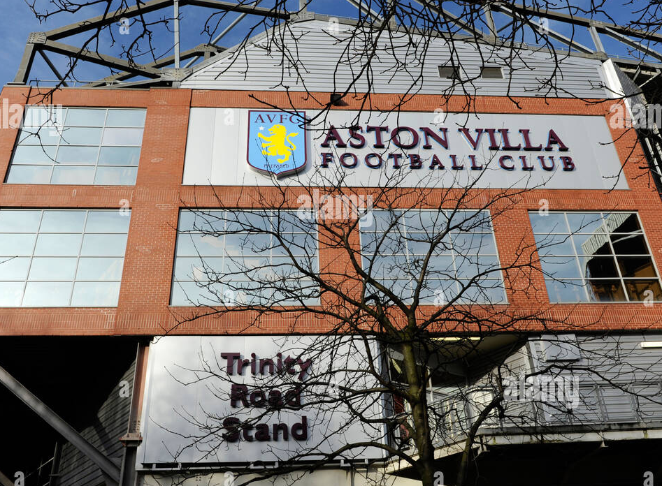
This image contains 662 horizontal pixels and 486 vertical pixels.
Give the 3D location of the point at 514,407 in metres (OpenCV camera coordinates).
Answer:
(4.45, 4.00, 14.66)

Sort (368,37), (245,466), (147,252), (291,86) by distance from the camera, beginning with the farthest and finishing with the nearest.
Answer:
(291,86)
(147,252)
(245,466)
(368,37)

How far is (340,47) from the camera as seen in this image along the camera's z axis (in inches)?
881

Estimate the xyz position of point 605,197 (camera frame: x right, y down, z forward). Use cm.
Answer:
(924, -155, 2031)

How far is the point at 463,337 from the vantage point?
10.4 meters

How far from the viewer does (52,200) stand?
1916 cm

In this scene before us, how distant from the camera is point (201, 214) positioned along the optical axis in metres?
19.2

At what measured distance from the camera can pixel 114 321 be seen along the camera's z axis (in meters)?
17.2

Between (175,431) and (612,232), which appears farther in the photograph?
(612,232)

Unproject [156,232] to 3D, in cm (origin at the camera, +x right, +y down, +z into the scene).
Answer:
(-541, -34, 1874)

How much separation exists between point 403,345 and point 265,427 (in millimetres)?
7412

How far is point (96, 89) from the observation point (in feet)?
69.8

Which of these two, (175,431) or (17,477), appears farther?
(17,477)

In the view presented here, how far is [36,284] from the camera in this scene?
58.0ft

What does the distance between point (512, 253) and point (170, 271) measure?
34.5ft

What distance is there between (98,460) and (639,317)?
15.8 meters

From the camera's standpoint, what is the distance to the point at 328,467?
15510 mm

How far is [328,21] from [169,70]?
6.48 meters

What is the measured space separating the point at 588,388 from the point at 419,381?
850 centimetres

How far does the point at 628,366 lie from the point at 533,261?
3986 mm

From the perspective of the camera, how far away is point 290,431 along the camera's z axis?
15.8 meters

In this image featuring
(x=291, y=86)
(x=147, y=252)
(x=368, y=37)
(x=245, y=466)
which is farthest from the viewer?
(x=291, y=86)

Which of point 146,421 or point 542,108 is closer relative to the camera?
point 146,421
